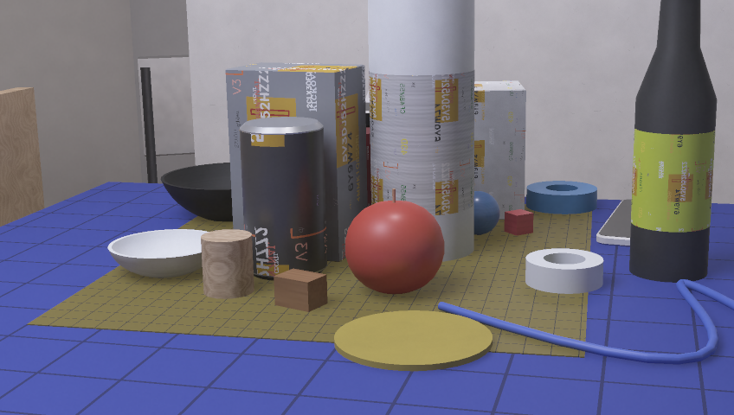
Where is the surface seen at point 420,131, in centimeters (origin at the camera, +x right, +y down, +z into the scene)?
(4.3, -6.1, 85.3)

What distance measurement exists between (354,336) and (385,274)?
8.2 centimetres

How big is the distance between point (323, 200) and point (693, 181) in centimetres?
28.4

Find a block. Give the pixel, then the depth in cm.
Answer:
(518,222), 95.6 cm

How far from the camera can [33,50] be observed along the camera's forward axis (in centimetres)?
433.2

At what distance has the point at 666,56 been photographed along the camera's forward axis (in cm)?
79.2

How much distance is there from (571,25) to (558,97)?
92 millimetres

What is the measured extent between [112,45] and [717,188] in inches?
148.55

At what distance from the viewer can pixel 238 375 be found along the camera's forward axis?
646mm

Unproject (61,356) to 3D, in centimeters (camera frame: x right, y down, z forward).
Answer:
(-19.7, 9.6, 68.4)

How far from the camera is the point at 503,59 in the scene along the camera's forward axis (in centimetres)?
136.7

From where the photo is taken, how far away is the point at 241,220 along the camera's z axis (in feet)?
2.996

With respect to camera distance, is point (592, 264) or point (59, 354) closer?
point (59, 354)

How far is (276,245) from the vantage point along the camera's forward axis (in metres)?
0.825

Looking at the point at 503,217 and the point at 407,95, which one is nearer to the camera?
the point at 407,95

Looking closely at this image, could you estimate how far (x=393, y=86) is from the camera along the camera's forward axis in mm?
852

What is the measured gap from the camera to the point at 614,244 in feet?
3.019

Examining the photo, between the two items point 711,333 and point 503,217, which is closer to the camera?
point 711,333
